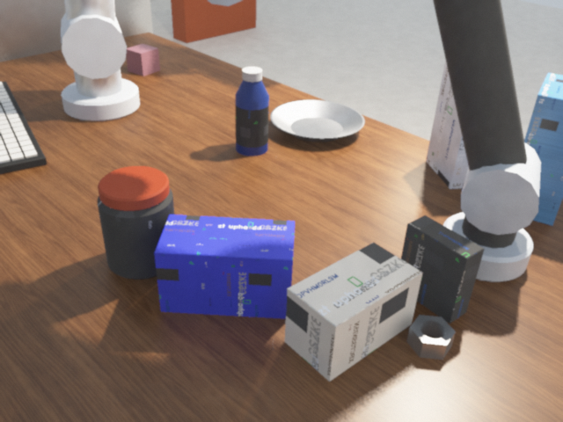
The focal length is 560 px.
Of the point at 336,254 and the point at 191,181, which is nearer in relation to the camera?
the point at 336,254

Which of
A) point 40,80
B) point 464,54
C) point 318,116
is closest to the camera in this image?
point 464,54

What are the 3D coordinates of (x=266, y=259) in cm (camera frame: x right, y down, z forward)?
(-1.5, 4.7, 54.3)

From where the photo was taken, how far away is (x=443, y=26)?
554mm

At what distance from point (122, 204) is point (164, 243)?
62 millimetres

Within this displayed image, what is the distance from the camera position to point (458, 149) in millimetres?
787

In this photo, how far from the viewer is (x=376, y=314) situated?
1.707 ft

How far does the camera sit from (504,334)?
57.7cm

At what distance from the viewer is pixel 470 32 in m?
0.54

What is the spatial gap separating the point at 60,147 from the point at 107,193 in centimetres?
37.0

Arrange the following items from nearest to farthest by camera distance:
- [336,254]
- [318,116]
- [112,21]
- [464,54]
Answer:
[464,54]
[336,254]
[112,21]
[318,116]

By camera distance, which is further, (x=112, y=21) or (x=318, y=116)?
(x=318, y=116)

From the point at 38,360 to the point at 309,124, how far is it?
0.61m

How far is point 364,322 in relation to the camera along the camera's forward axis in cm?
51.1

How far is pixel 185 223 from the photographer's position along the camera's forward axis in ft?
1.93

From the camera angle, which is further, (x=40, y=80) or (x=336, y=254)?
(x=40, y=80)

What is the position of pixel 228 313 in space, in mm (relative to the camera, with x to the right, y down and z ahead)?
(-55, 107, 584)

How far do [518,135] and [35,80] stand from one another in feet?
3.10

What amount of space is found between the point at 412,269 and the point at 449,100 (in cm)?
35.3

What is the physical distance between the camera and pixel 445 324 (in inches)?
21.92

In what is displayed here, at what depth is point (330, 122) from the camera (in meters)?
1.00

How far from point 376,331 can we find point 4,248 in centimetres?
44.7

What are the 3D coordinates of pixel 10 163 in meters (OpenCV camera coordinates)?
(-0.393, -0.068, 0.814)
